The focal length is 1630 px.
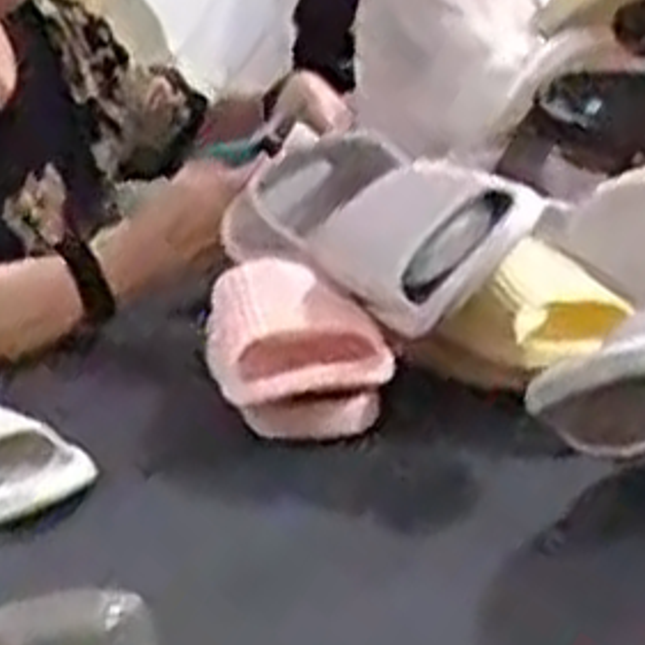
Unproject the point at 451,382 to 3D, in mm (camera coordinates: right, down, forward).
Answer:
(80, 37, 1009)

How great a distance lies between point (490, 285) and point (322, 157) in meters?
0.269

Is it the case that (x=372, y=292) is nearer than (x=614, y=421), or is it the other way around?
(x=614, y=421)

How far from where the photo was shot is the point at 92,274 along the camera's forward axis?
1204 mm

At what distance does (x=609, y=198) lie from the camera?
1.110m

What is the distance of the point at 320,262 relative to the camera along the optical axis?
3.308ft

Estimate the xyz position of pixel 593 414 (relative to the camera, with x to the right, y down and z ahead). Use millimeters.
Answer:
(135, 46, 808)

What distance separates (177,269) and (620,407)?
1.598 ft

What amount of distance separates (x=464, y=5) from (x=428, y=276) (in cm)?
116.6

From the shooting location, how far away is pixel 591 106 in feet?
4.480

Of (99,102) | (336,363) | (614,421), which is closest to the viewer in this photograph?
(614,421)

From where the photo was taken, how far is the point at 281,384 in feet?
3.022

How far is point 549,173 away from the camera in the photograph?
1430 mm

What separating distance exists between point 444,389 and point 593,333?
9.9cm

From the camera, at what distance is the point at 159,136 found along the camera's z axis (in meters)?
1.562

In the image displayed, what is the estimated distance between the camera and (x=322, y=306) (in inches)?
38.31

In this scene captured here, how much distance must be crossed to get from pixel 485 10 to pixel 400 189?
3.666ft

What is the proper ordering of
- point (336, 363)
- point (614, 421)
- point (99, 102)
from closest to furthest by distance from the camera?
1. point (614, 421)
2. point (336, 363)
3. point (99, 102)

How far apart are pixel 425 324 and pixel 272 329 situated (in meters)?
0.100

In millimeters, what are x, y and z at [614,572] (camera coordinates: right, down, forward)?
(164, 140, 906)

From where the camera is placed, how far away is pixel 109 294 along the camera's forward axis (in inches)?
47.94

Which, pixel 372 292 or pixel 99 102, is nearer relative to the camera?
pixel 372 292
